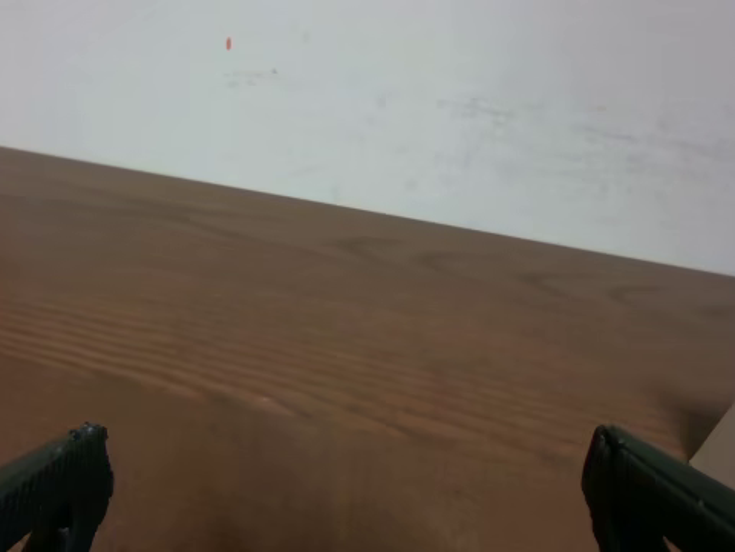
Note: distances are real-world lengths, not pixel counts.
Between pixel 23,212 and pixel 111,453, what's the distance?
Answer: 13.8 inches
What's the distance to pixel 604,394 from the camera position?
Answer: 15.3 inches
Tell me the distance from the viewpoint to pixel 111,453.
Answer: 10.8 inches
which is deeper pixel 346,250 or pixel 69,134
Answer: Pixel 69,134
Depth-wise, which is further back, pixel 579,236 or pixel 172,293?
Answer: Pixel 579,236
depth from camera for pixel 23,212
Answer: 19.5 inches
